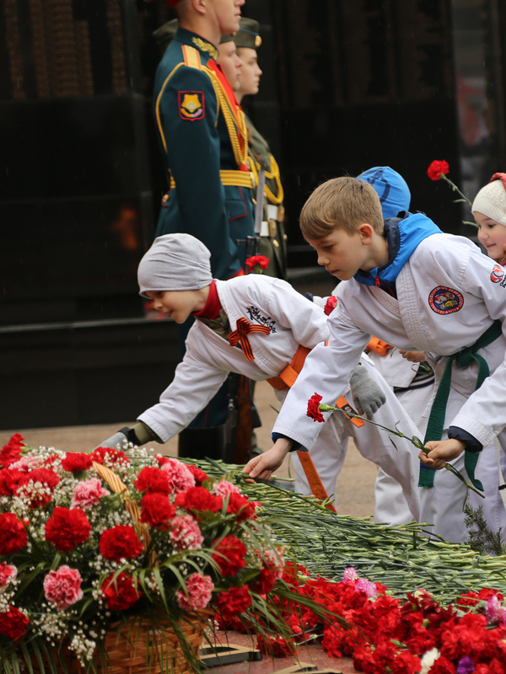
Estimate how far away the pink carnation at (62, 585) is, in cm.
837.2
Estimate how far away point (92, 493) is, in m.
8.459
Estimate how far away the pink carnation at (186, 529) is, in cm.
843.4
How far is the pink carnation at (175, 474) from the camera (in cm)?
854.7
